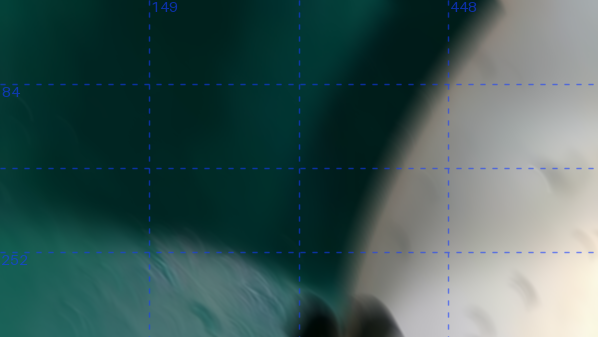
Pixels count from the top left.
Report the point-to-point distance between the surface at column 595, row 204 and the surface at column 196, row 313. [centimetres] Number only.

7.0

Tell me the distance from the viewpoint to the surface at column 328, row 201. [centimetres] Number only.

9.9

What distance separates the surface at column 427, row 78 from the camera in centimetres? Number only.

9.0

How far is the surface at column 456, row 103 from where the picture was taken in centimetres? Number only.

9.0

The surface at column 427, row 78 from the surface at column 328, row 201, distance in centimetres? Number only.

2.6

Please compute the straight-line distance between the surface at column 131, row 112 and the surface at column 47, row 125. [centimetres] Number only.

1.2

